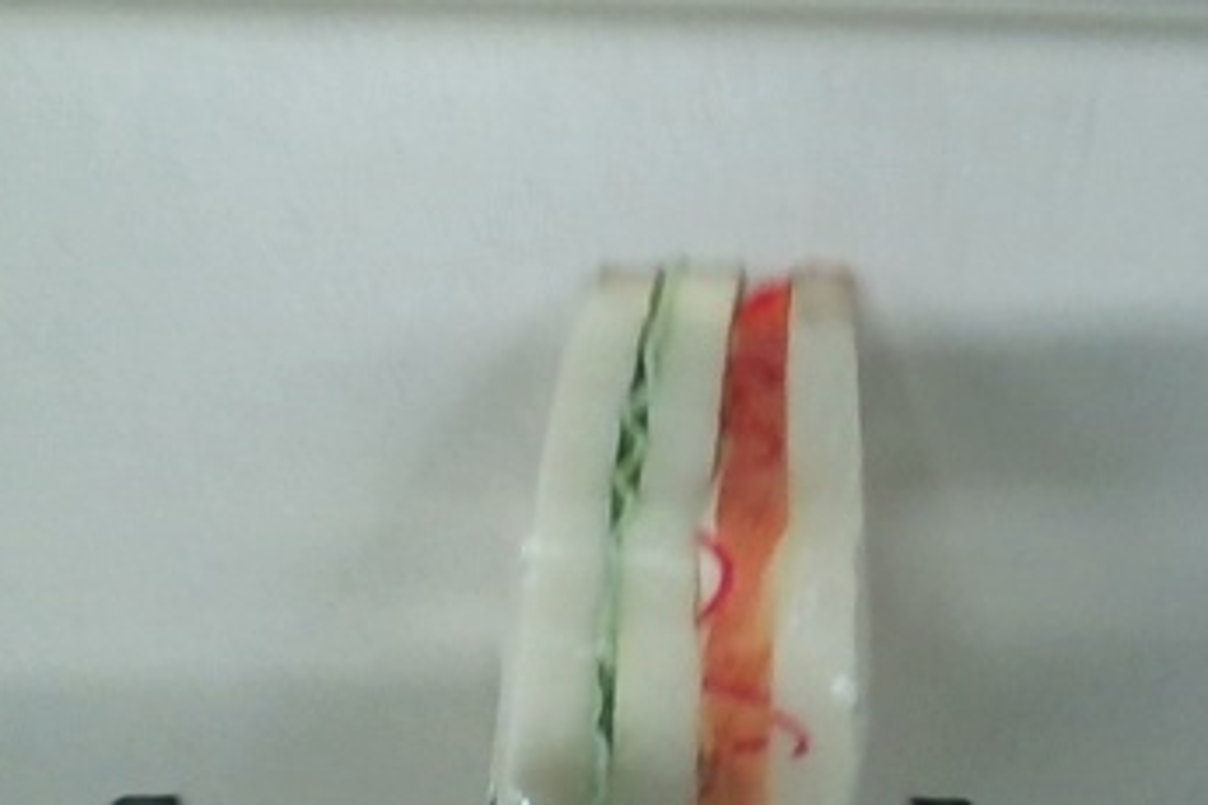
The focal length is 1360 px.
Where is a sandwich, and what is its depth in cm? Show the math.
Location: (681, 747)
Edge pixels: (496, 734), (859, 751)
Span in pixels = √((859 - 496)² + (751 - 734)²) = 363 px
Physical span ≈ 4.9 cm
Depth = focal length · physical span / span in pixels = 1360 · 4.9 / 363 = 18.4 cm
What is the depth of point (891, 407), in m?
0.25
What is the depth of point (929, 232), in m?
0.24
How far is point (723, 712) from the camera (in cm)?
17.9
